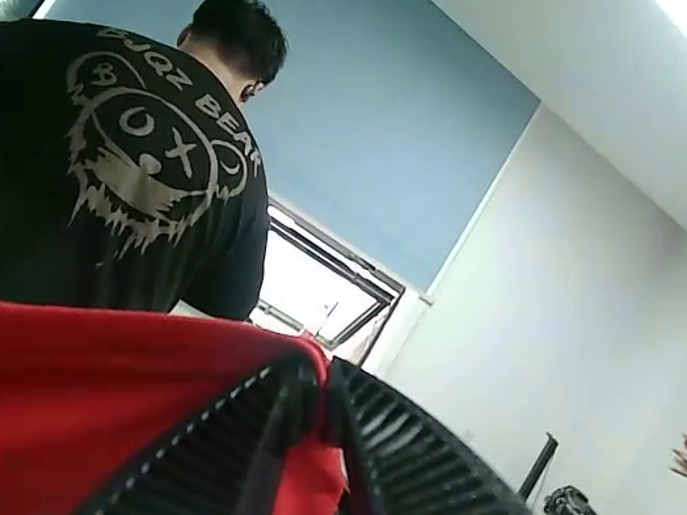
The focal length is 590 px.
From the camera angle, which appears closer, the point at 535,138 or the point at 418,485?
the point at 418,485

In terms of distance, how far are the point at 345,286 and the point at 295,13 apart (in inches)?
43.56

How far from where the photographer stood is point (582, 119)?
275.6 centimetres

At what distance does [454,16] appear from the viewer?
2591 mm

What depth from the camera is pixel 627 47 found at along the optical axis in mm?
2292

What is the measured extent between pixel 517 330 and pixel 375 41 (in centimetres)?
144.3

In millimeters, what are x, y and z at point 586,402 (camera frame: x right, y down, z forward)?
(1200, 719, 2883)

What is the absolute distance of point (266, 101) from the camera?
2.36 metres

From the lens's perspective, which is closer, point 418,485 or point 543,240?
point 418,485

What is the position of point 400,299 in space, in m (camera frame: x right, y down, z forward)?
(0.249, 0.183, 2.565)

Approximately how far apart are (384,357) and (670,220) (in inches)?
65.73

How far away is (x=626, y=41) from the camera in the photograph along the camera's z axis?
7.452 ft

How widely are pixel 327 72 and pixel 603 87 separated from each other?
1171 millimetres

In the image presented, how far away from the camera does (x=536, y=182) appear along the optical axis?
276.5 centimetres

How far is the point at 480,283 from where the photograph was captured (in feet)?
8.84

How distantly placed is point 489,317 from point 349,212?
834 millimetres

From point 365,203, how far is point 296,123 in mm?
427

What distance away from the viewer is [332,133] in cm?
244.4

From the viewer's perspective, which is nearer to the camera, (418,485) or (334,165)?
(418,485)

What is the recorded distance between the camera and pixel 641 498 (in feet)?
9.38

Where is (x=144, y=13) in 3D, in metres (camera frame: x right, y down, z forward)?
(-0.724, -0.889, 2.218)
